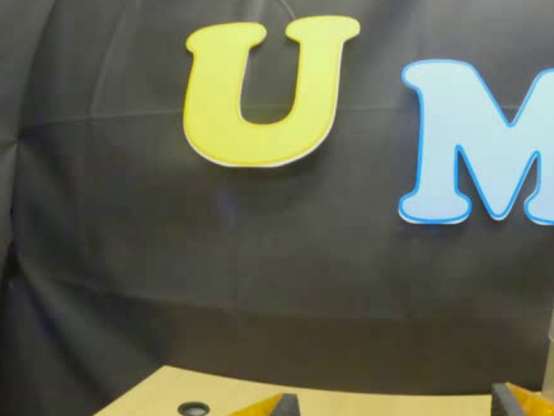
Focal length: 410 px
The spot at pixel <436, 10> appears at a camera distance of 65.6 cm.
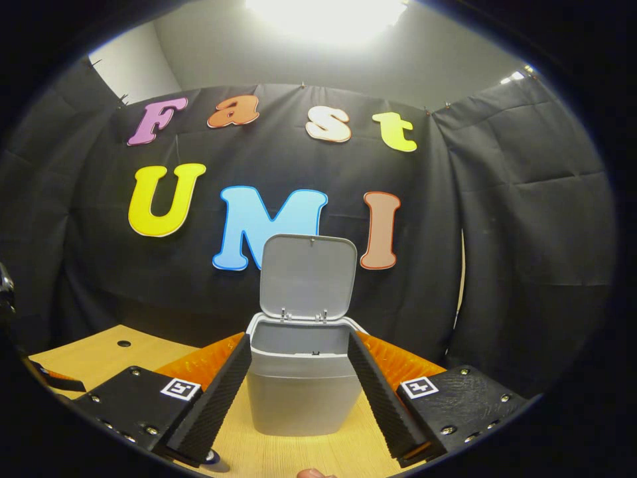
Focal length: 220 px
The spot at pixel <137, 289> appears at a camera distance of 53.3 cm.
